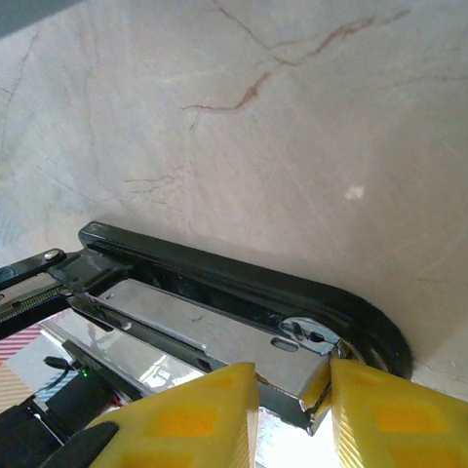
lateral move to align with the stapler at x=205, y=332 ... left 2.6 cm
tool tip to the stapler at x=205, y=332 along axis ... 2.1 cm
